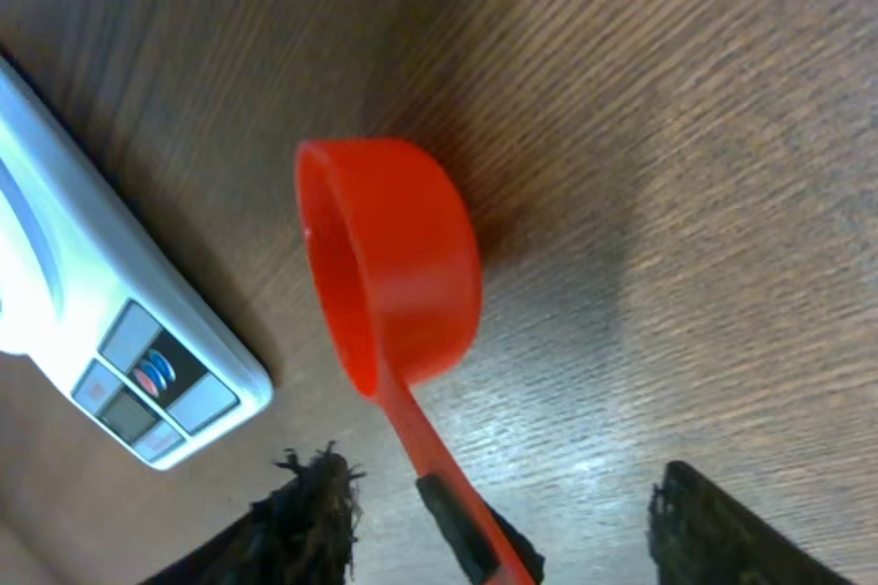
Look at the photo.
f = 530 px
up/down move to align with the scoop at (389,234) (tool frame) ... Up 0.04 metres.
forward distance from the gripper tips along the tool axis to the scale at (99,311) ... 0.12 metres.
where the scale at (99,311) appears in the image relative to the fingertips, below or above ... Above.
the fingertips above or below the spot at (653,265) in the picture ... Below.
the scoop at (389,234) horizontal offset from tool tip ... Left 0.02 metres.
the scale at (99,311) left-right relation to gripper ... Left.
